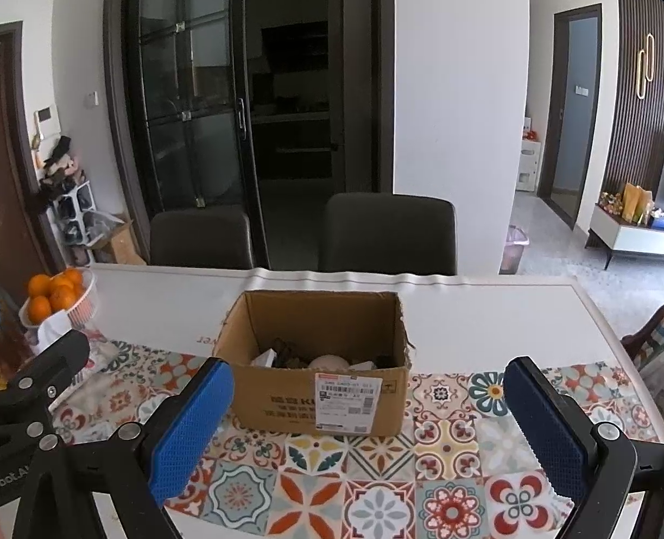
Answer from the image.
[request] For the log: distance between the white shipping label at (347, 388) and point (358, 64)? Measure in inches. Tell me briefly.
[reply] Estimated: 62 inches.
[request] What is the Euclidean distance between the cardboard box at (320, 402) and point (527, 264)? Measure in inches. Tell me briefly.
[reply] My estimate is 88 inches.
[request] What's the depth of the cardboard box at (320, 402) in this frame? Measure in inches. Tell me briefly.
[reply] It's about 15 inches away.
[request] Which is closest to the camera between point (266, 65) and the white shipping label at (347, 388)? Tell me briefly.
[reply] Pretty sure it's the white shipping label at (347, 388).
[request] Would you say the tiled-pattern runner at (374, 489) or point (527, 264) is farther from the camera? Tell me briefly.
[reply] The farther one is point (527, 264).
